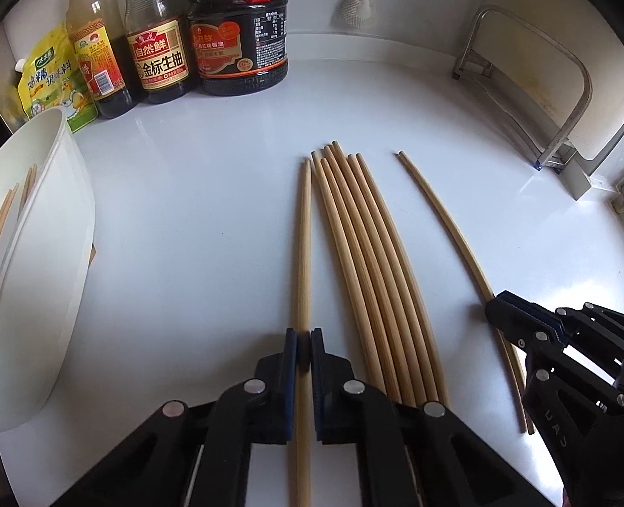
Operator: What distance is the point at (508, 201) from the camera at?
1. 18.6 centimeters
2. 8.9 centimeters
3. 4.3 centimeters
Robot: 1
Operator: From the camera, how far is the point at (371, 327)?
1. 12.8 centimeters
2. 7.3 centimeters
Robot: 1
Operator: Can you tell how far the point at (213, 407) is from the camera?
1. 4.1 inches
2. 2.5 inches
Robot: 2
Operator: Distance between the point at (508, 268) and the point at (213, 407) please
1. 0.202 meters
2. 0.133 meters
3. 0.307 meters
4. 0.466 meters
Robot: 1
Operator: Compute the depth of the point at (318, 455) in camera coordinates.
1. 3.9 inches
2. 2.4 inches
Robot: 1
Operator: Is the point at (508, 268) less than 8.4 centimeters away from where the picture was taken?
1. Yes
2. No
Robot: 2
